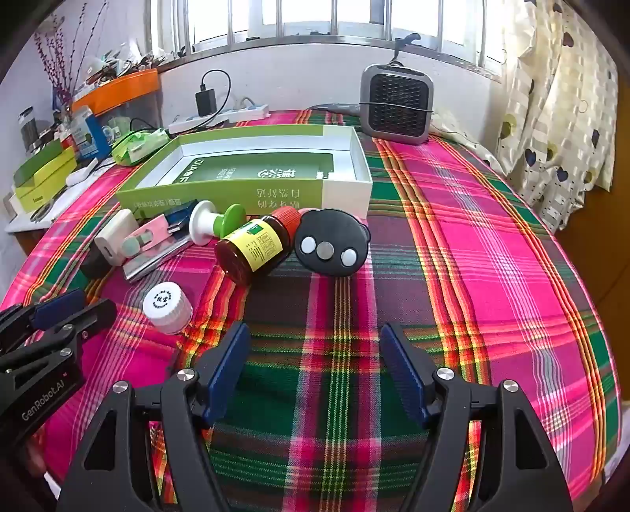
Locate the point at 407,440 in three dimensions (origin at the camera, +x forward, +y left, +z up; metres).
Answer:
(0.082, -0.043, -0.080)

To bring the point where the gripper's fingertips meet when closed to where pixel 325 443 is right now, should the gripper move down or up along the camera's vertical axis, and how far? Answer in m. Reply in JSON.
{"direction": "down", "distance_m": 0.042}

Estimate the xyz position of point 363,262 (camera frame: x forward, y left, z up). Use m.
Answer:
(0.144, -0.030, 0.001)

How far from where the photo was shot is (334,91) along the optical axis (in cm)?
51.3

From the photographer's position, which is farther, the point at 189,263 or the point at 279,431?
the point at 189,263

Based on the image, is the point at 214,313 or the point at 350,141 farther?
the point at 350,141

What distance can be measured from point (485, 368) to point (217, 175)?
0.295 meters

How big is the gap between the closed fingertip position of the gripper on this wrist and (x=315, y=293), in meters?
0.024

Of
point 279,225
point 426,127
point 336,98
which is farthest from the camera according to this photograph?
point 336,98

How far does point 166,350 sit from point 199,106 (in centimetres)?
58.2

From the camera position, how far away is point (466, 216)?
0.665 ft

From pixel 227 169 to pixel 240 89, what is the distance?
46.8 cm

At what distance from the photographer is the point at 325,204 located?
186mm

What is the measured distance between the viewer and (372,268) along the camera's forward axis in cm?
15.7

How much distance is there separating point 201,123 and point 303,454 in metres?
0.618

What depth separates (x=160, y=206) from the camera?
18.9 centimetres

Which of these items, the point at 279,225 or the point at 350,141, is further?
the point at 350,141

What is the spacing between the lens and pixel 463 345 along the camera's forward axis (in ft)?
0.374

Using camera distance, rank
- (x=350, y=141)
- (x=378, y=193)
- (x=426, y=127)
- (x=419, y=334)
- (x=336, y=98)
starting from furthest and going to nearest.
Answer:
(x=336, y=98), (x=426, y=127), (x=350, y=141), (x=378, y=193), (x=419, y=334)

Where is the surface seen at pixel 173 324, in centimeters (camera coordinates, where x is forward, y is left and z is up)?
(11.6, 7.8, -3.4)

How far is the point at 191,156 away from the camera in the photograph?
289 millimetres

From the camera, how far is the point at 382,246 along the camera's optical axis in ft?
0.564

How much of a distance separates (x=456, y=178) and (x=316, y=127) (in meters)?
0.194

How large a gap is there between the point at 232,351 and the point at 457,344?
11.8 cm

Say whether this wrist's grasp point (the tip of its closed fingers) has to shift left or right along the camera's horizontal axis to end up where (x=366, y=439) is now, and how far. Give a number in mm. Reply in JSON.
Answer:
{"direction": "right", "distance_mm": 22}

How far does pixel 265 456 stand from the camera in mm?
79

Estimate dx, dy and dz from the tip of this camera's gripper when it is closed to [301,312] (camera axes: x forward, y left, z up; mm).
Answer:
(5, 8, 10)
